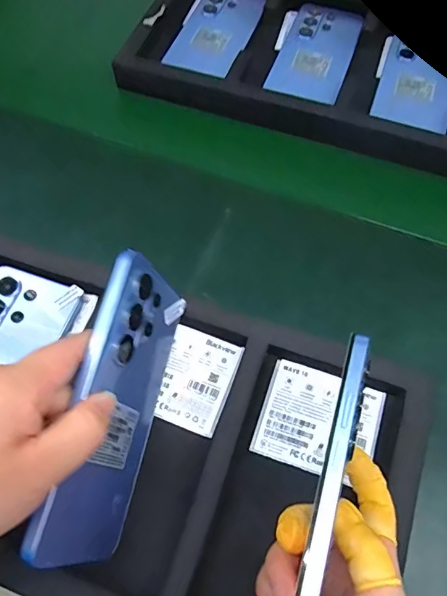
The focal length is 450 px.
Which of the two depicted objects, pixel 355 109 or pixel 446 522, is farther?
pixel 355 109

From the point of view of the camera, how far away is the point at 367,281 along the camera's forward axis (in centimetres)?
39.3

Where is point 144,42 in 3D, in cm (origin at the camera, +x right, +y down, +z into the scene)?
(-8.6, -27.8, 50.2)

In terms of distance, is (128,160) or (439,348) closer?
(439,348)

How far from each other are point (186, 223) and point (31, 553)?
28.9 cm

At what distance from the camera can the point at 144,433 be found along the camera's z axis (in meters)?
0.284

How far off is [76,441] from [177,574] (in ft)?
0.398

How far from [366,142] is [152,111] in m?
0.238

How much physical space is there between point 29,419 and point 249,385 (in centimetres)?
15.6

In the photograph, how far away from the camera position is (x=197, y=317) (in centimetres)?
33.2

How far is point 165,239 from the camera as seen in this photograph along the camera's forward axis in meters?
0.407

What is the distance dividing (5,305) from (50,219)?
4.24 inches

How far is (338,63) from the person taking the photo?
1.671 feet

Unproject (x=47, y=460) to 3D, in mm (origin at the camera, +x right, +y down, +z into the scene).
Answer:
(-80, 74, 199)

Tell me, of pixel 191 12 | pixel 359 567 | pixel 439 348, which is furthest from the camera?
pixel 191 12

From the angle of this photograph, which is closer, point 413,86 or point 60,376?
point 60,376

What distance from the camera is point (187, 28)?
53.0cm

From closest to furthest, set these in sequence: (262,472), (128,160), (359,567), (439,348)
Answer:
(359,567) < (262,472) < (439,348) < (128,160)

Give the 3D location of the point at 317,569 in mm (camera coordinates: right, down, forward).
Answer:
(39, 114, 184)

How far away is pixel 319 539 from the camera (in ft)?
0.625

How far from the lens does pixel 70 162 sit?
1.492 ft

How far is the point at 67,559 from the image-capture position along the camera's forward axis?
222 millimetres

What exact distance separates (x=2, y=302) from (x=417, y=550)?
355 millimetres
